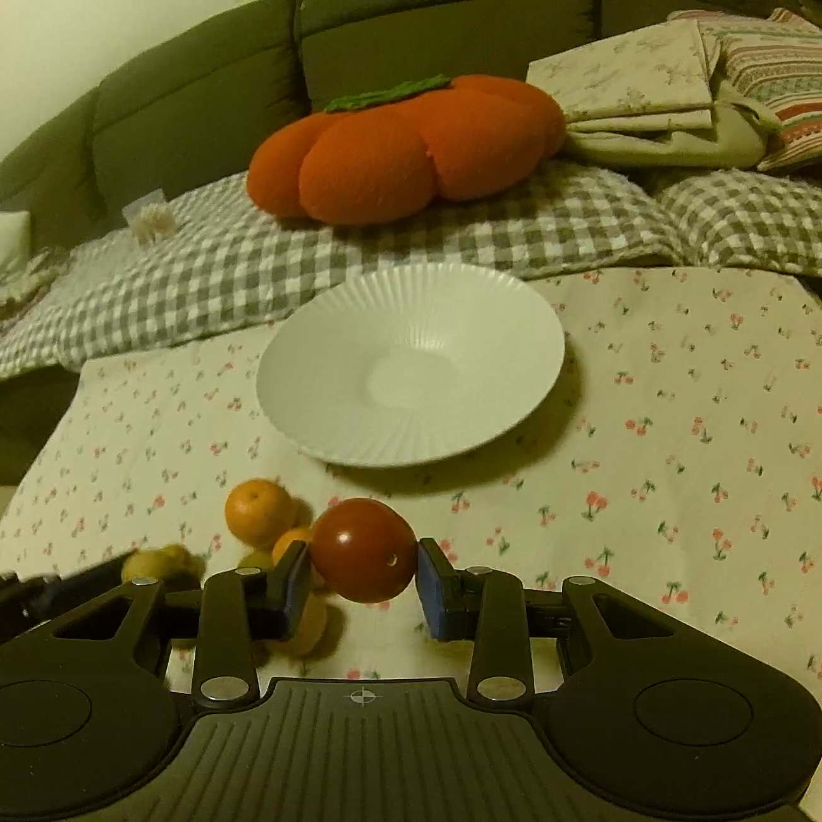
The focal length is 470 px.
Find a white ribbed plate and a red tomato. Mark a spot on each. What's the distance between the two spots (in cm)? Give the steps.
White ribbed plate: pixel (411, 363), depth ≈ 34.1 cm
Red tomato: pixel (361, 546), depth ≈ 12.6 cm
Offset across the image ≈ 9.0 cm
Depth offset = 34.1 - 12.6 = 21.5 cm
Straight-line distance = √(offset across the image² + depth offset²) = √(9.0² + 21.5²) = 23.3 cm
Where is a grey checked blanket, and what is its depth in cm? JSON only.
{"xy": [231, 269], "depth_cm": 45.5}
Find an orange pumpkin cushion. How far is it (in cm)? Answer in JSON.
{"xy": [466, 141], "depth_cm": 33.8}
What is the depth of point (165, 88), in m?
0.757
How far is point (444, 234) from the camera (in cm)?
39.8
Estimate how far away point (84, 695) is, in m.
0.049
